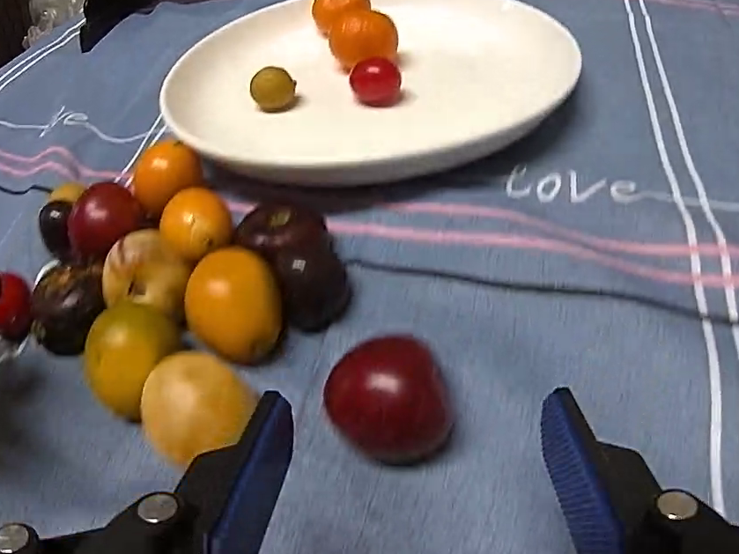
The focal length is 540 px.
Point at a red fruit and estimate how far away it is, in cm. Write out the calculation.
Pixel: (385, 395)
Edges: (363, 342), (411, 463)
Span in pixels = sqrt((411 - 363)**2 + (463 - 342)**2) = 130 px
True span ~ 3.8 cm
Depth = focal length * true span / span in pixels = 540 * 3.8 / 130 = 15.8 cm
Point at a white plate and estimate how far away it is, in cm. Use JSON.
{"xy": [488, 64], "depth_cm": 33.3}
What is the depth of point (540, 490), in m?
0.15
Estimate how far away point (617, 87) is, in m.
0.31
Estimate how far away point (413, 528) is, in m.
0.15
